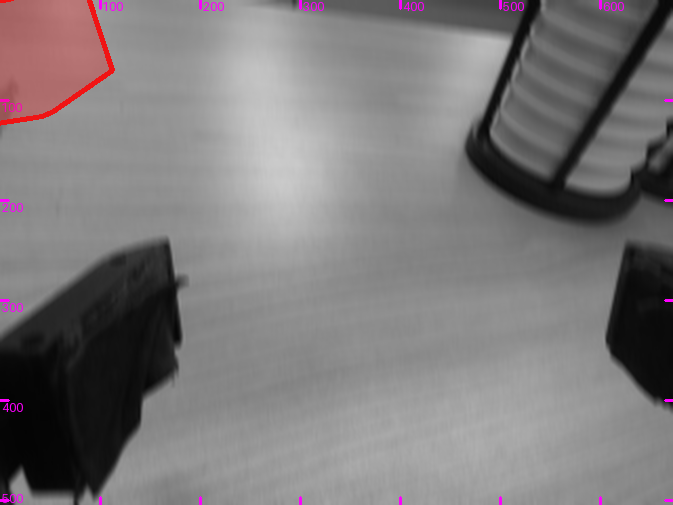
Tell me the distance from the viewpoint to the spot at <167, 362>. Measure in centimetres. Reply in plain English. 8.8 cm.
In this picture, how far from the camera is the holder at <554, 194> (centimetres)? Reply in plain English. The holder at <554, 194> sits about 24.1 cm away.
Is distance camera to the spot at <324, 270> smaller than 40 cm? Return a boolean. True
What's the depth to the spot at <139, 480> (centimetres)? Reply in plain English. Looks like 11.5 cm.
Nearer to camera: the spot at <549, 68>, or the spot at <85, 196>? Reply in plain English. the spot at <85, 196>
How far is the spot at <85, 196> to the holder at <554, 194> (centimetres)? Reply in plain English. That's roughly 22.5 cm.
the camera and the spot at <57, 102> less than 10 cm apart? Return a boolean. False
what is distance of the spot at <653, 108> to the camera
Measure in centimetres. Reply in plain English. Approximately 21.3 cm.
